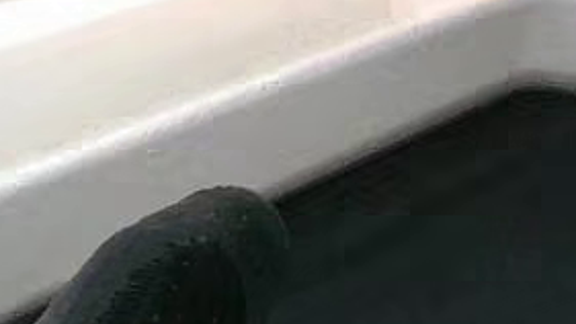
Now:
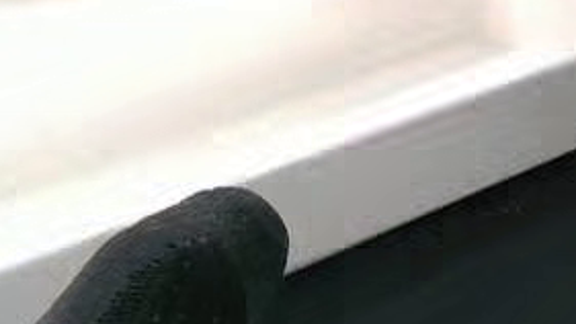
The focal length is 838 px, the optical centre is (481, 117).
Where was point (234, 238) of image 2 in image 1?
on the gripper
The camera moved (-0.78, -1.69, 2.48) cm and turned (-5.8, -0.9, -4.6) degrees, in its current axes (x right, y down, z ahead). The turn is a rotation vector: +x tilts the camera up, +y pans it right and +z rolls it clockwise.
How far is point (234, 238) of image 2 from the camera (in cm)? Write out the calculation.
Same point in image 1: it moves with the camera, so can't triangulate
Estimated depth ≈ 8.4 cm
